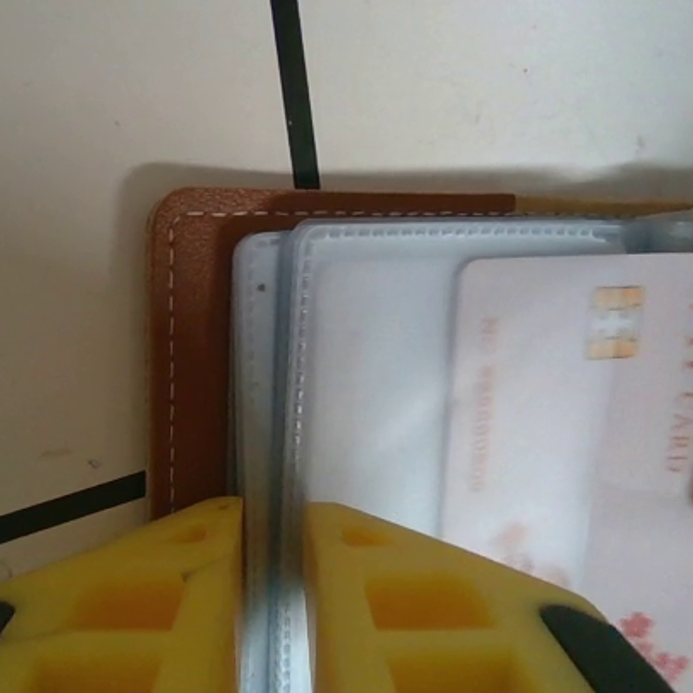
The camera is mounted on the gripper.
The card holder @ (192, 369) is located 1.1 inches from the end effector's fingertips.
